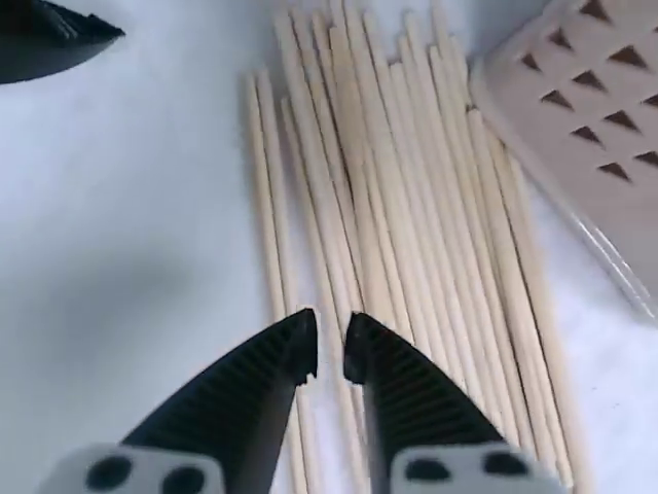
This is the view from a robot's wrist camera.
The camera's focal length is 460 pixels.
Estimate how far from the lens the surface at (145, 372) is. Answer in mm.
178mm
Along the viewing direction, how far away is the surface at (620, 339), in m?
0.202m
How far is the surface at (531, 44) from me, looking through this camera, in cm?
15.0cm
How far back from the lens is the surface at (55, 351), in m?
0.174m
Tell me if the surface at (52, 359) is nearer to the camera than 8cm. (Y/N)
N
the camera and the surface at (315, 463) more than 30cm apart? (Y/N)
N
